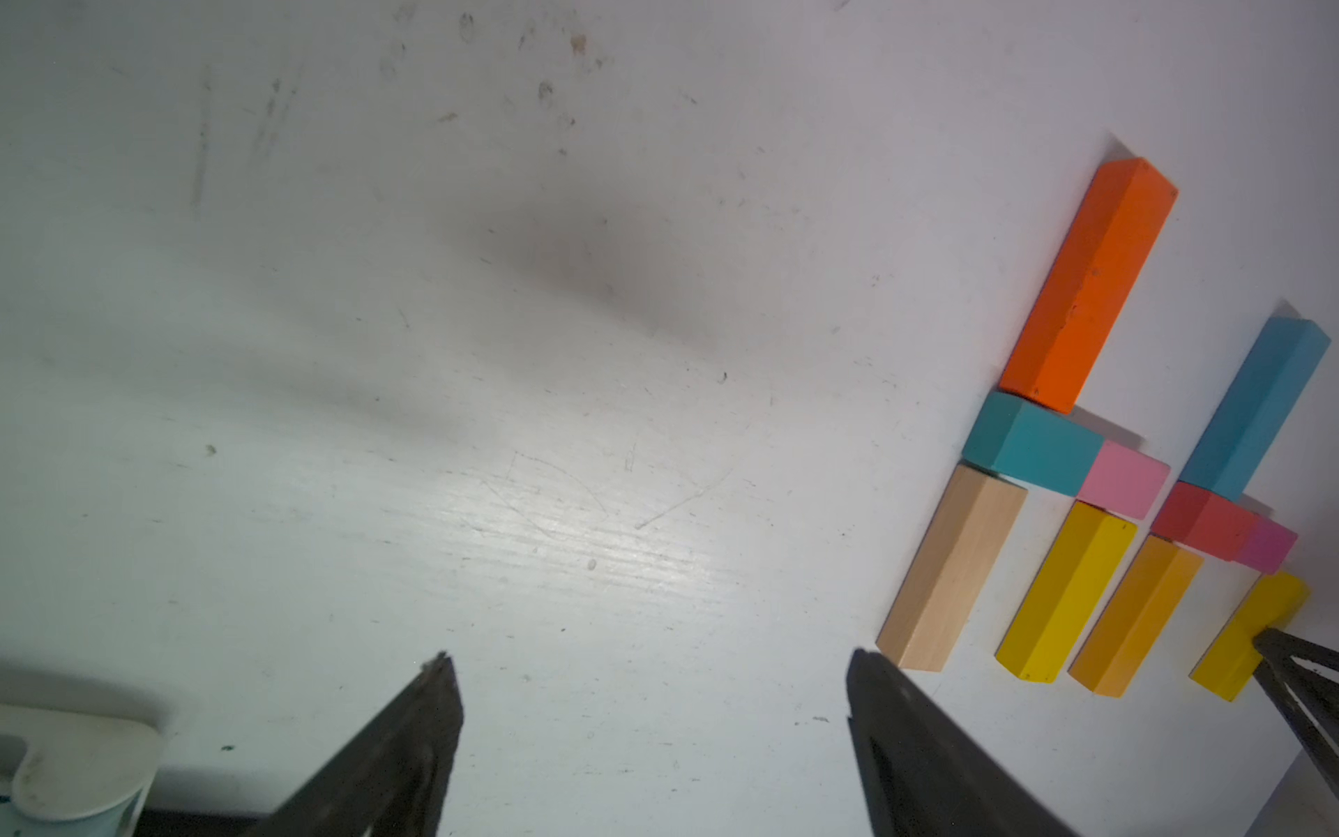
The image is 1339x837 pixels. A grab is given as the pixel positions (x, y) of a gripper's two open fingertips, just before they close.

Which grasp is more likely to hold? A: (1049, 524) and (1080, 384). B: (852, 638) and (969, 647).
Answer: A

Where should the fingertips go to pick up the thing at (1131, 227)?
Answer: [[906, 518], [1011, 544]]

